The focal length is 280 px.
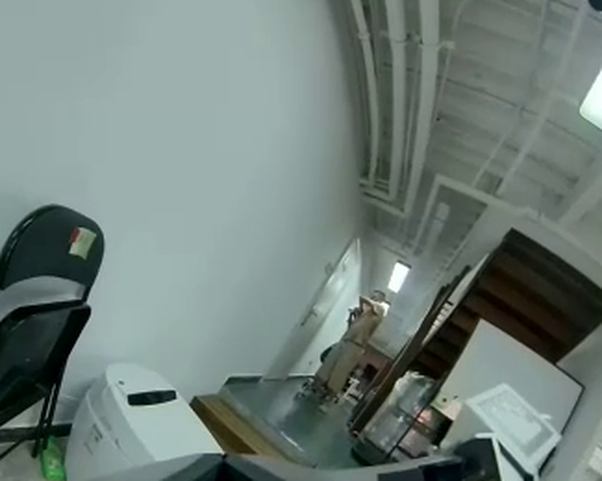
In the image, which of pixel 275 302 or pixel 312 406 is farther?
pixel 312 406

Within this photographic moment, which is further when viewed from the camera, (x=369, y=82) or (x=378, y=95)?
(x=378, y=95)

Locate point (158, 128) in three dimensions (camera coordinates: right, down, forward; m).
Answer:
(-0.458, -0.409, 0.880)

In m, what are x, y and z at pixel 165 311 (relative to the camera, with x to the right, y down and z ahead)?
(-0.648, 0.330, 1.207)

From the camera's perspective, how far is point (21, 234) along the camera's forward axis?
393mm

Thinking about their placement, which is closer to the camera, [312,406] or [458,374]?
[458,374]

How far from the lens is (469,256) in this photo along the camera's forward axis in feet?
10.437

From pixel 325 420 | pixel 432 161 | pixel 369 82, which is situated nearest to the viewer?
pixel 369 82

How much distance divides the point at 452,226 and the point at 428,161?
0.904 m

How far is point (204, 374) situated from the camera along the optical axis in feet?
5.846

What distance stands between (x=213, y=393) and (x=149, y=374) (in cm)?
129.6

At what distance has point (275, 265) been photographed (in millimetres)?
2067

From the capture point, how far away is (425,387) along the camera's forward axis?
2.689 m

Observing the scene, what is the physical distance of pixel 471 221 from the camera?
2.907 metres

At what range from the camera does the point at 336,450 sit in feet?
7.500

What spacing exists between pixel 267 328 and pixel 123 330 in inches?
63.14

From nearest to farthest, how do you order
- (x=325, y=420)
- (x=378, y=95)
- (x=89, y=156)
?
(x=89, y=156) < (x=378, y=95) < (x=325, y=420)

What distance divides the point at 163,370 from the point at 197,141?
1.242 meters

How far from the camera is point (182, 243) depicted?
116.6 centimetres

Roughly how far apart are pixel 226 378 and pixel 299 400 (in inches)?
62.18

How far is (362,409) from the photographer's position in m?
3.730

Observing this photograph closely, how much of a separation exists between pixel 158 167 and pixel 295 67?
0.921m

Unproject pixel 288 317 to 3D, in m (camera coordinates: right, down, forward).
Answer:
(-0.114, 0.779, 2.807)
